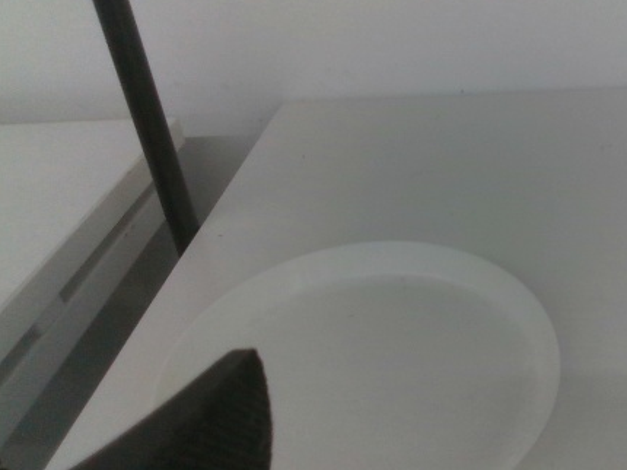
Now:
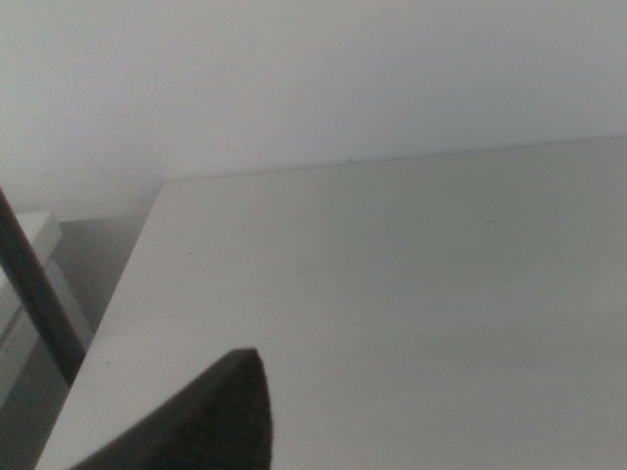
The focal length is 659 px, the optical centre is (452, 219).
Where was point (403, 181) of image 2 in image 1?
[514, 113]
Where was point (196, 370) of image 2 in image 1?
[300, 247]
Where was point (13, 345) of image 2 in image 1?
[133, 228]
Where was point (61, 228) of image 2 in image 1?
[185, 142]
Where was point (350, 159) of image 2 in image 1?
[462, 92]
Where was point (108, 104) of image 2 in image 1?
[240, 18]
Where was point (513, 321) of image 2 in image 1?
[626, 233]
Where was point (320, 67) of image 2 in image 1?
out of view
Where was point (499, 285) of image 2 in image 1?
[611, 202]
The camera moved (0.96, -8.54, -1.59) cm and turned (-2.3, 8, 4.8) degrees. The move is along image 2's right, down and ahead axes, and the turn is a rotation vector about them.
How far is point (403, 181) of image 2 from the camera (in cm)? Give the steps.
In image 1: (514, 113)
Lens distortion: small
Corrected for the turn = (514, 113) rotated by (2.3, -8, -4.8) degrees = (412, 85)
Parallax in y = 85 - 181 = -96 px
Pixels from centre = 85 - 219 = -134 px
Depth = (focal length · move down - pixels from centre · move ahead) / parallax = (659 · (-8.54) - (-134) · (-1.59)) / (-96) = (-5627.86 - 213.06) / (-96) = -5840.92 / (-96) = 60.8 cm
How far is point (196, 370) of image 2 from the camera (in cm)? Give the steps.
In image 1: (300, 247)
Lens distortion: small
Corrected for the turn = (300, 247) rotated by (2.3, -8, -4.8) degrees = (201, 238)
Parallax in y = 238 - 370 = -132 px
Pixels from centre = 238 - 219 = 19 px
Depth = (focal length · move down - pixels from centre · move ahead) / parallax = (659 · (-8.54) - 19 · (-1.59)) / (-132) = (-5627.86 - (-30.21)) / (-132) = -5597.65 / (-132) = 42.4 cm
